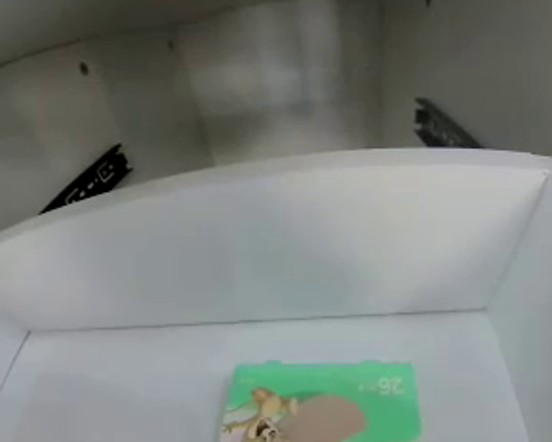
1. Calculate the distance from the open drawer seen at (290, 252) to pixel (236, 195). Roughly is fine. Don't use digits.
thirty millimetres
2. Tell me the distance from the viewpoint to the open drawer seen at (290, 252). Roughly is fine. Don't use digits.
one hundred fourteen millimetres
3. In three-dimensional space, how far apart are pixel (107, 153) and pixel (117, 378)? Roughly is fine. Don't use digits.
two hundred eighty-seven millimetres
